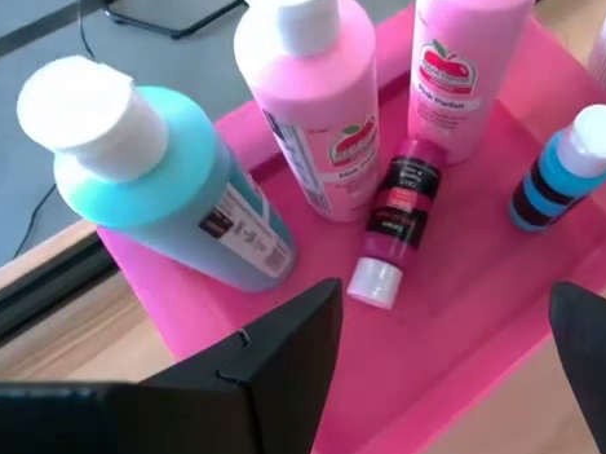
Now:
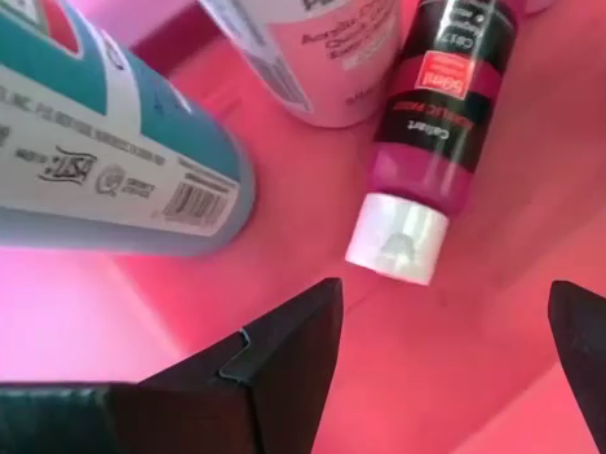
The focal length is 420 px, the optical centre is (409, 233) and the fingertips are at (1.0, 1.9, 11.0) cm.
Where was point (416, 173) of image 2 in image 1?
[386, 247]
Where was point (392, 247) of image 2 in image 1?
[372, 286]
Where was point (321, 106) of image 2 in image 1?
[337, 211]
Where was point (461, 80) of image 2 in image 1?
[410, 202]
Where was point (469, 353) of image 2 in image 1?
[414, 353]
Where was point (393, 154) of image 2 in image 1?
[374, 237]
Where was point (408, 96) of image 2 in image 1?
[383, 209]
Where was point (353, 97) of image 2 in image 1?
[355, 207]
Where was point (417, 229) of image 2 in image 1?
[386, 276]
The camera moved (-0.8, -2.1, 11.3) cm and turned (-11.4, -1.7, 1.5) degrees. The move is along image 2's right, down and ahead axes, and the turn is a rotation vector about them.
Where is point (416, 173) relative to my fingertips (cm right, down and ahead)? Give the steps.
Match in image 1: (386, 247)
Lens distortion: small
Without the rotation = (386, 247) rotated by (11.4, 1.7, -1.5) degrees = (398, 163)
Disparity in x = 398 - 416 = -18 px
Pixels from centre = 398 - 409 = -11 px
Depth = (focal length * move right - pixels from centre * move ahead) / disparity = (420 * (-0.8) - (-11) * 11.3) / (-18) = (-336 - (-124.3)) / (-18) = -211.7 / (-18) = 11.8 cm
Right of the camera = (x - centre x) * depth / focal length = (416 - 409) * 11.8 / 420 = 0.2 cm
Down from the camera = (y - centre y) * depth / focal length = (173 - 233) * 11.8 / 420 = -1.7 cm
From the fingertips = (right, down, depth) - fingertips = (0.2, -1.7, 11.8) - (1.0, 1.9, 11.0) = (-0.8, -3.6, 0.8) cm
Between the fingers? no
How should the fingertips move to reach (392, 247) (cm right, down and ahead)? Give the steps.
Match in image 1: (372, 286)
Lens distortion: small
Without the rotation = (372, 286) rotated by (11.4, 1.7, -1.5) degrees = (385, 203)
Disparity in y = 203 - 247 = -44 px
Pixels from centre = 203 - 233 = -30 px
Depth = (focal length * move down - pixels from centre * move ahead) / disparity = (420 * (-2.1) - (-30) * 11.3) / (-44) = (-882 - (-339)) / (-44) = -543 / (-44) = 12.3 cm
Right of the camera = (x - centre x) * depth / focal length = (392 - 409) * 12.3 / 420 = -0.5 cm
Down from the camera = (y - centre y) * depth / focal length = (247 - 233) * 12.3 / 420 = 0.4 cm
From the fingertips = (right, down, depth) - fingertips = (-0.5, 0.4, 12.3) - (1.0, 1.9, 11.0) = (-1.5, -1.5, 1.3) cm
Between the fingers? no
